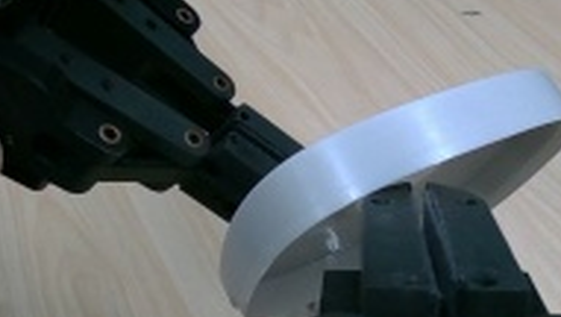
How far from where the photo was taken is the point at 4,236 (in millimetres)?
309

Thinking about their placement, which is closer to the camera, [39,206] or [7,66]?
[7,66]

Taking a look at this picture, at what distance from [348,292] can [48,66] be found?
9.5 centimetres

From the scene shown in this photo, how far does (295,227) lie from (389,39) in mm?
335

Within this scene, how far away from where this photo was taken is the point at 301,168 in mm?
112

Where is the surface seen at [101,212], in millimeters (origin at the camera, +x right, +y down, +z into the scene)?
(-85, 27, 319)

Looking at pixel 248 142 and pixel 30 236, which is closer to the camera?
pixel 248 142

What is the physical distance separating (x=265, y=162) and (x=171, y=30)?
4.7 centimetres

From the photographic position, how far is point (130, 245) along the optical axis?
0.305 metres

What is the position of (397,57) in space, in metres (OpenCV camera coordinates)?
(0.077, -0.066, 0.416)

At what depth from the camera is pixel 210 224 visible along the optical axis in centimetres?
31.5

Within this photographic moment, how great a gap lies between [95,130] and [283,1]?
0.327 metres

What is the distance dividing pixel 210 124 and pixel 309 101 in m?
0.201

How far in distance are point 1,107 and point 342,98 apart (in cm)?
25.7

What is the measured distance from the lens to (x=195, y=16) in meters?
0.194

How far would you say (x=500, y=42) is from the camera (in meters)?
0.430

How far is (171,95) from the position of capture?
0.184 metres

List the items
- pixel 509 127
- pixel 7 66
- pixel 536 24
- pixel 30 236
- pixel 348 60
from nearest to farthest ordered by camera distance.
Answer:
pixel 509 127, pixel 7 66, pixel 30 236, pixel 348 60, pixel 536 24

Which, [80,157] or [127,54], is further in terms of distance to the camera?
[127,54]

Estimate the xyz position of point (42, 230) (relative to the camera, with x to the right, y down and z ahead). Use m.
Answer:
(-0.109, 0.034, 0.312)

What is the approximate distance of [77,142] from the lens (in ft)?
0.489

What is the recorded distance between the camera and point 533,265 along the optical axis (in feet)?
0.974

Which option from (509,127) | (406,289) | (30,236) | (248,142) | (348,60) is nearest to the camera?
(406,289)
